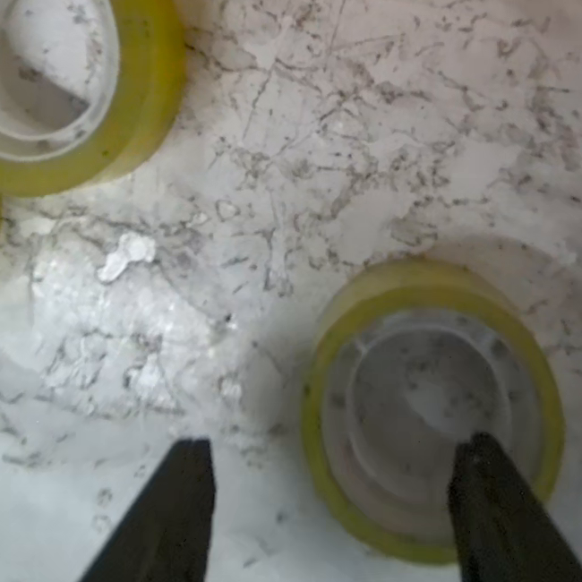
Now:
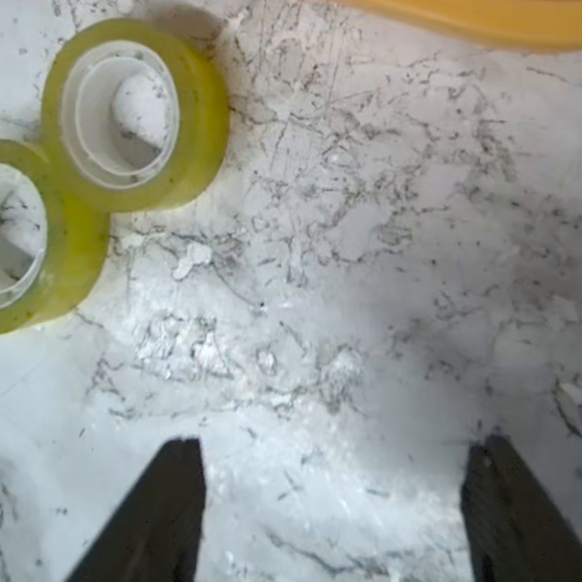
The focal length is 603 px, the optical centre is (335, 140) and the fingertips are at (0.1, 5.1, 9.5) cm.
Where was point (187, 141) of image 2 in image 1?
[130, 95]
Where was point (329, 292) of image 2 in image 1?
[322, 304]
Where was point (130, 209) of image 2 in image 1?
[36, 191]
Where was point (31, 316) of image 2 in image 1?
out of view
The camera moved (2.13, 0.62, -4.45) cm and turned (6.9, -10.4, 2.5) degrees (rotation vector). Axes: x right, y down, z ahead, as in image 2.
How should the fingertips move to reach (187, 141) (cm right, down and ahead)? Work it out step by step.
Same point in image 1: (130, 95)
Lens distortion: small
Corrected for the turn = (130, 95) rotated by (-6.9, 10.4, -2.5) degrees = (246, 175)
Parallax in x = 246 − 187 = 59 px
Pixels from centre = 246 − 335 = -89 px
Depth = (focal length × move right − pixels from centre × move ahead) ÷ parallax = (603 × 2.13 − (-89) × (-4.45)) ÷ 59 = (1284.39 − 396.05) ÷ 59 = 888.34 ÷ 59 = 15.1 cm
Right of the camera = (x − centre x) × depth ÷ focal length = (187 − 335) × 15.1 ÷ 603 = -3.7 cm
Down from the camera = (y − centre y) × depth ÷ focal length = (141 − 140) × 15.1 ÷ 603 = 0.0 cm
Offset = (right, down, depth) − fingertips = (-3.7, 0.0, 15.1) − (0.1, 5.1, 9.5) = (-3.8, -5.1, 5.6) cm
Would the fingertips close on that exact spot? no
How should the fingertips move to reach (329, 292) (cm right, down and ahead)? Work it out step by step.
Same point in image 1: (322, 304)
Lens distortion: small
Corrected for the turn = (322, 304) rotated by (-6.9, 10.4, -2.5) degrees = (443, 386)
Parallax in x = 443 − 329 = 114 px
Pixels from centre = 443 − 335 = 108 px
Depth = (focal length × move right − pixels from centre × move ahead) ÷ parallax = (603 × 2.13 − 108 × (-4.45)) ÷ 114 = (1284.39 − (-480.6)) ÷ 114 = 1764.99 ÷ 114 = 15.5 cm
Right of the camera ≈ -0.2 cm
Down from the camera ≈ 3.6 cm
Offset = (right, down, depth) − fingertips = (-0.2, 3.6, 15.5) − (0.1, 5.1, 9.5) = (-0.3, -1.5, 6.0) cm
Would the fingertips close on that exact spot? no
